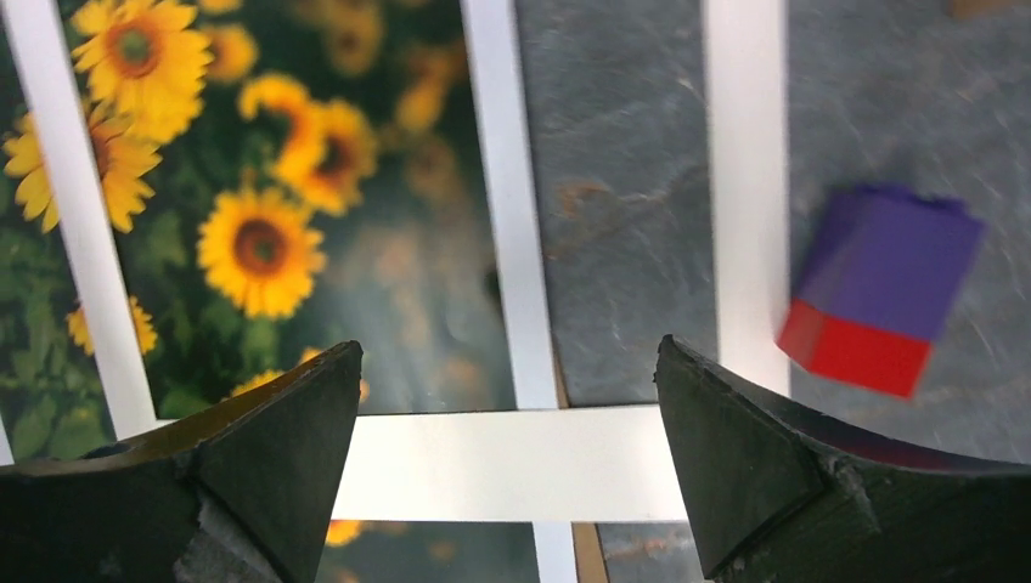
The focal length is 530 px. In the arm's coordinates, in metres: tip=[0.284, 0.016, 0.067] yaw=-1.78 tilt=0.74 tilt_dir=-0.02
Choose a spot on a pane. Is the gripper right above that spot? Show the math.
Pane: at (51, 395)
Where the gripper would land: (533, 311)
Gap right in the picture ≈ -0.237 m
Gap up in the picture ≈ -0.051 m
Picture right, in the arm's axes = (cos(yaw), sin(yaw)) = (cos(-1.78), sin(-1.78)) = (-0.208, -0.978)
Picture up, in the arm's axes = (-sin(yaw), cos(yaw)) = (0.978, -0.208)
Move = gap right × picture right + gap up × picture up = -0.237 × (-0.208, -0.978) + (-0.051) × (0.978, -0.208) = (-0.001, 0.242) m
Goal = tip + move = (0.284, 0.016) + (-0.001, 0.242) = (0.283, 0.258) m
Length of the move = √((-0.001)² + 0.242²) = 0.242 m
Lined up (within 0.02 m)? 0.242 ≥ 0.02, so no
